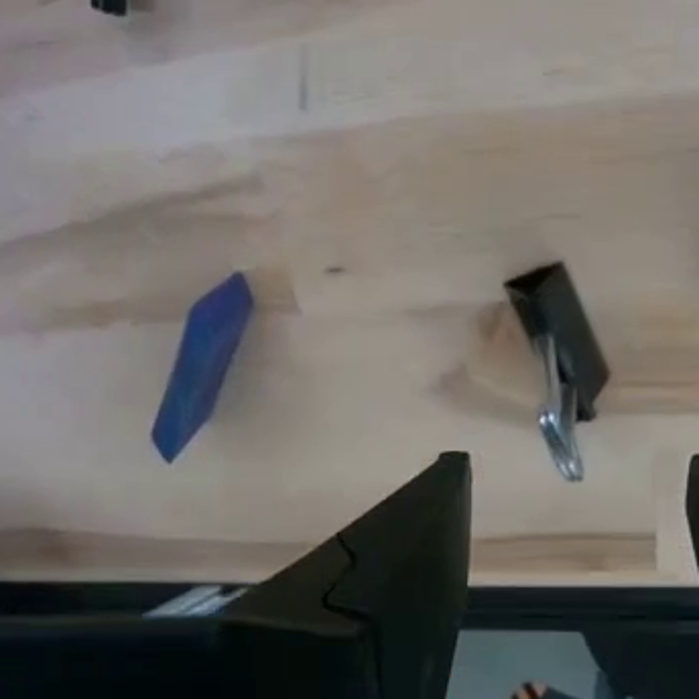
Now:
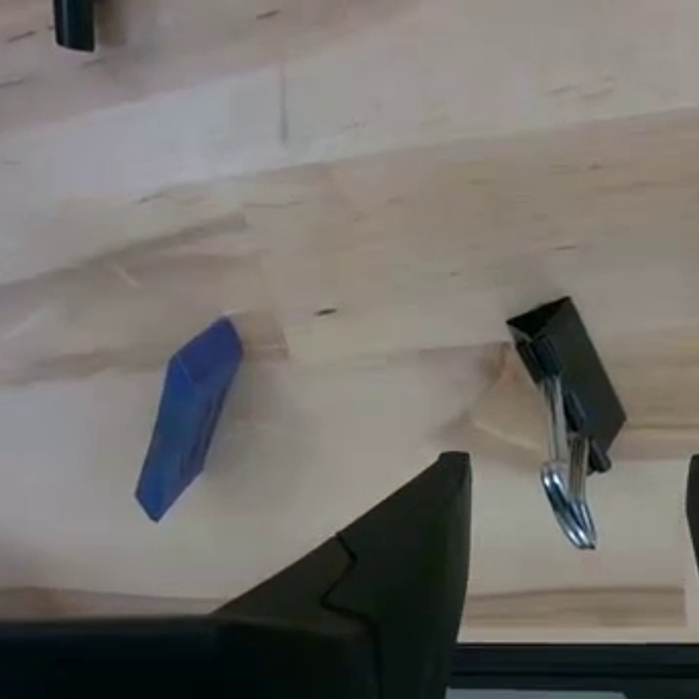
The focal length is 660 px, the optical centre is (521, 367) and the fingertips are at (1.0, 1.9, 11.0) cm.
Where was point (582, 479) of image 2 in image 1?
[571, 422]
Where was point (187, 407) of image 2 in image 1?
[203, 357]
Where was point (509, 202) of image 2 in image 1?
[509, 172]
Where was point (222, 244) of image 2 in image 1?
[238, 203]
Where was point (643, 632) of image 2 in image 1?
[616, 576]
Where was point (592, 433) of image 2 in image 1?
[579, 386]
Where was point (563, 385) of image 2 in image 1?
[556, 341]
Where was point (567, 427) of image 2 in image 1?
[559, 378]
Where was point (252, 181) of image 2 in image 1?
[270, 145]
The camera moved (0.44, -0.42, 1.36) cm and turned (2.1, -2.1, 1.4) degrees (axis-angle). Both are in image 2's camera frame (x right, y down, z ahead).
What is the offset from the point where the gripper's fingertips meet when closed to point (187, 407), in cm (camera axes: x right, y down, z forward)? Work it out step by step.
In image 1: (203, 357)
Lens distortion: small
Without the rotation = (203, 357) rotated by (-2.1, 2.1, -1.4) degrees = (232, 389)
Disparity in x = 232 - 187 = 45 px
Pixels from centre = 232 - 521 = -289 px
Depth = (focal length · move right - pixels from centre · move ahead) / disparity = (660 · 0.44 - (-289) · 1.36) / 45 = (290.4 - (-393.04)) / 45 = 683.44 / 45 = 15.2 cm
Right of the camera = (x - centre x) · depth / focal length = (187 - 521) · 15.2 / 660 = -7.7 cm
Down from the camera = (y - centre y) · depth / focal length = (407 - 367) · 15.2 / 660 = 0.9 cm
From the fingertips = (right, down, depth) - fingertips = (-7.7, 0.9, 15.2) - (1.0, 1.9, 11.0) = (-8.7, -1.0, 4.2) cm
Is that point where the fingertips would close? no
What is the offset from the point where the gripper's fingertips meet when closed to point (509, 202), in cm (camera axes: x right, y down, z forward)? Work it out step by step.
In image 1: (509, 172)
Lens distortion: small
Without the rotation = (509, 172) rotated by (-2.1, 2.1, -1.4) degrees = (529, 198)
Disparity in x = 529 - 509 = 20 px
Pixels from centre = 529 - 521 = 8 px
Depth = (focal length · move right - pixels from centre · move ahead) / disparity = (660 · 0.44 - 8 · 1.36) / 20 = (290.4 - 10.88) / 20 = 279.52 / 20 = 14.0 cm
Right of the camera = (x - centre x) · depth / focal length = (509 - 521) · 14.0 / 660 = -0.3 cm
Down from the camera = (y - centre y) · depth / focal length = (202 - 367) · 14.0 / 660 = -3.5 cm
From the fingertips = (right, down, depth) - fingertips = (-0.3, -3.5, 14.0) - (1.0, 1.9, 11.0) = (-1.3, -5.4, 3.0) cm
Is that point where the fingertips would close? no
